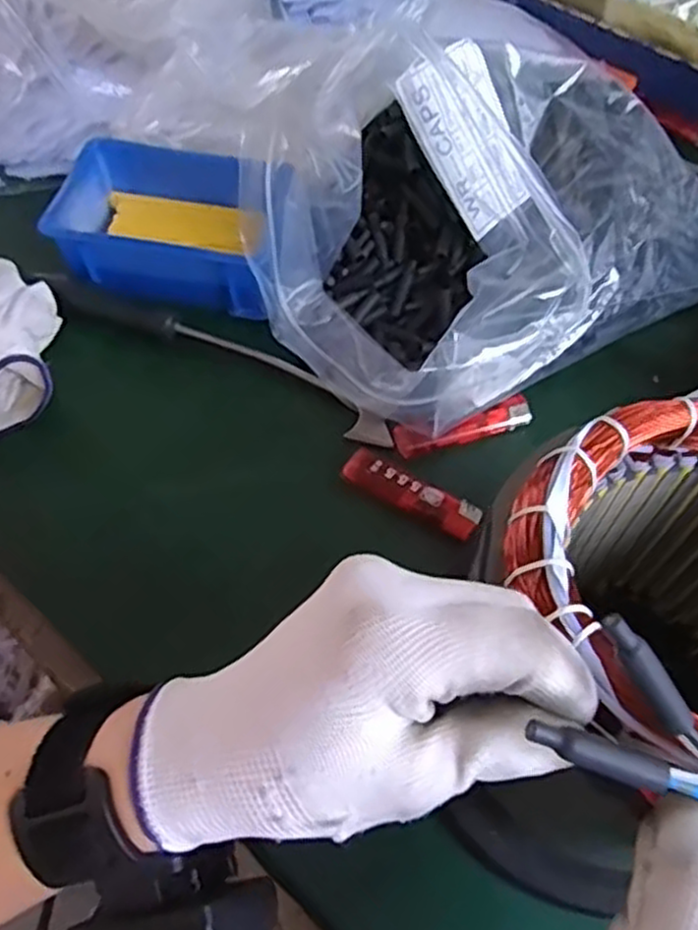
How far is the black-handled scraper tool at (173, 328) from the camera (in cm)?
47.5
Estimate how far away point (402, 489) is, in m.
0.427
